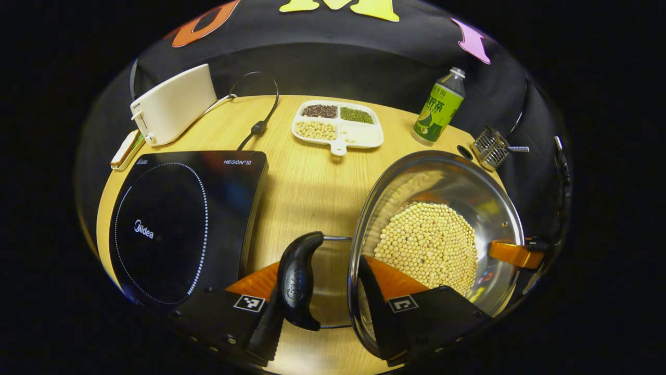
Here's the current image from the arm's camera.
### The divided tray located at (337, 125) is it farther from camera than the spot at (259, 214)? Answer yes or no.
yes

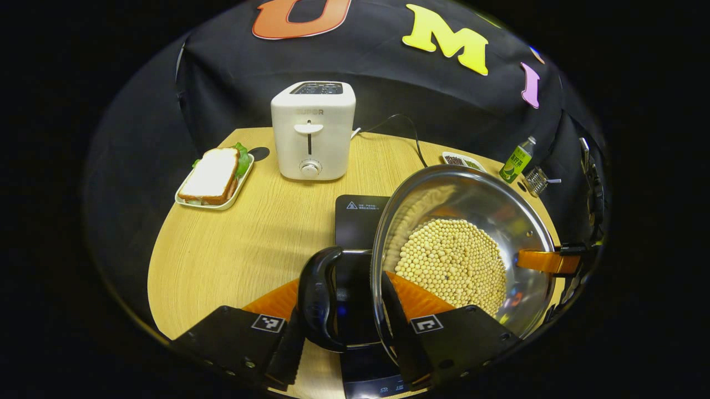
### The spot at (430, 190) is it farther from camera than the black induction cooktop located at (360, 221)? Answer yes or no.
no

